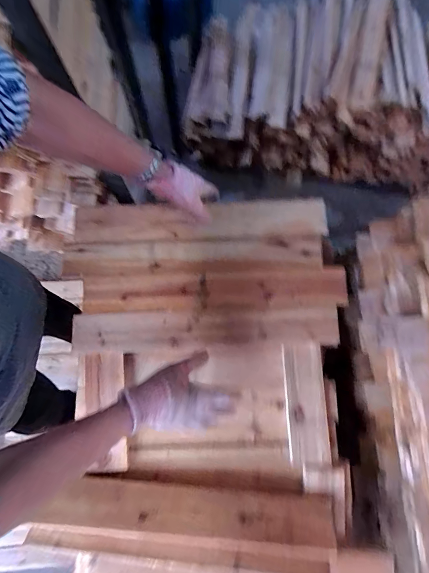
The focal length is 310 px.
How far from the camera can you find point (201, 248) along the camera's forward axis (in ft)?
2.037

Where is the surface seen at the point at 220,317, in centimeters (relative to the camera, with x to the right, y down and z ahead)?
(1.1, 5.9, 60.2)

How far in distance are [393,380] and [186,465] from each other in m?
0.429

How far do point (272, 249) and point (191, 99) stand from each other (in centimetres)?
109.6

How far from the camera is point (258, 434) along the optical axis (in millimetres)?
606

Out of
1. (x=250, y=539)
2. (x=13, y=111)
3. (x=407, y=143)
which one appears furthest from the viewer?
(x=407, y=143)

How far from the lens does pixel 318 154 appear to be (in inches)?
55.47

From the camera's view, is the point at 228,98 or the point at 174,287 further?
the point at 228,98

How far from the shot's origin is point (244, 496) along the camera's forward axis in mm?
539

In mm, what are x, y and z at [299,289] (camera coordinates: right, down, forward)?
(163, 6, 605)

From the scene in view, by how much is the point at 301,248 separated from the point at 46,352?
1.060m

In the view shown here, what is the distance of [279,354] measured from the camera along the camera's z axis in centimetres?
59.6

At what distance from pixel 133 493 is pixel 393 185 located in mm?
1635

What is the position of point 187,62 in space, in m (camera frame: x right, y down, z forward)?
(-0.123, -1.021, 1.433)

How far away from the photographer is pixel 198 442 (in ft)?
1.948

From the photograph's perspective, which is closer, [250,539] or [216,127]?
[250,539]

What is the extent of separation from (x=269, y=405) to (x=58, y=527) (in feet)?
1.313

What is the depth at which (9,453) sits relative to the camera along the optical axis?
14.41 inches

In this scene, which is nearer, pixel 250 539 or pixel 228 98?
pixel 250 539

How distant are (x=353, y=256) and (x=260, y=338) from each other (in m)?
0.356

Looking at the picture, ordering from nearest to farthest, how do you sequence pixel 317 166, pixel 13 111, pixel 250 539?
pixel 13 111
pixel 250 539
pixel 317 166

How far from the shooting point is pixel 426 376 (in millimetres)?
520

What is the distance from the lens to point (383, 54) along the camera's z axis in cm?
122.7
